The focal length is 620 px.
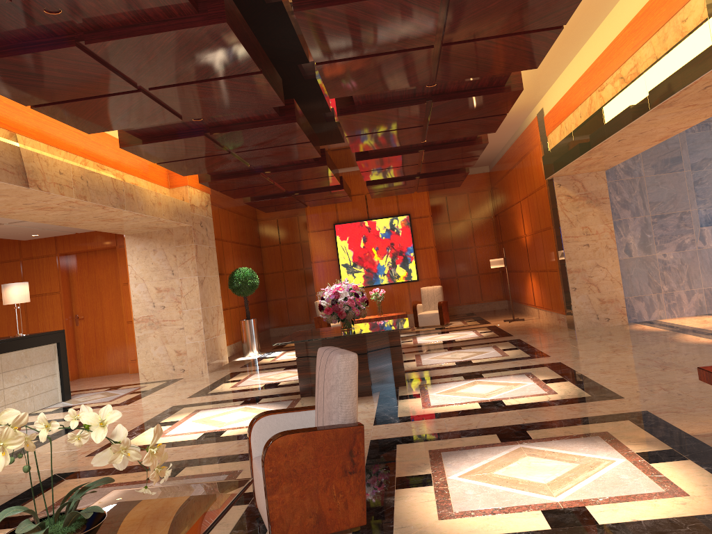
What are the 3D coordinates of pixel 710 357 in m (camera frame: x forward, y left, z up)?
(6.92, -3.98, -1.30)

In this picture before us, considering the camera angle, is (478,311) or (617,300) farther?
(478,311)

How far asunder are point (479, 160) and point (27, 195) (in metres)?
12.4

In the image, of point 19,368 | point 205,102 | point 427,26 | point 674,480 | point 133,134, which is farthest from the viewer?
point 19,368

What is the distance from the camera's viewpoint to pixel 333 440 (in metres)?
3.33

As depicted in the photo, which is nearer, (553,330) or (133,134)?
(133,134)

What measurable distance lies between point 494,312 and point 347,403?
46.0 ft

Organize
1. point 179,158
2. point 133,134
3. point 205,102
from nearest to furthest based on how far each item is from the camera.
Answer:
point 205,102 → point 133,134 → point 179,158

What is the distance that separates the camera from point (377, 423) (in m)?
5.80

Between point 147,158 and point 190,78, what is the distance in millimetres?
3057

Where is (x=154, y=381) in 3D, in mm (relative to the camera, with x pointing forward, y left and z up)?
(11102, 3627, -2505)

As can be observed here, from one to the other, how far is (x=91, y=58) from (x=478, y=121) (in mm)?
5181

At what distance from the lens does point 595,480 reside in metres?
3.67

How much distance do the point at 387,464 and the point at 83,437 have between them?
286 cm

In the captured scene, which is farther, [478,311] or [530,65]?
[478,311]

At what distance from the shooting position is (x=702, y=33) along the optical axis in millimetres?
5226

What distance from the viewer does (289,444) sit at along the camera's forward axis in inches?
128

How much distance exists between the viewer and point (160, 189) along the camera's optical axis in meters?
11.1

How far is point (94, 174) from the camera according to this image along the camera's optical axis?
792cm

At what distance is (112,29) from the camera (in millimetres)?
4427

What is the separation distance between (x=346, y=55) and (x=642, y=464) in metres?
3.81

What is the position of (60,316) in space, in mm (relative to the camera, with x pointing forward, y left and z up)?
(12917, 6203, -1559)

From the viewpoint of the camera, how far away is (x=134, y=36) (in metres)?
4.41
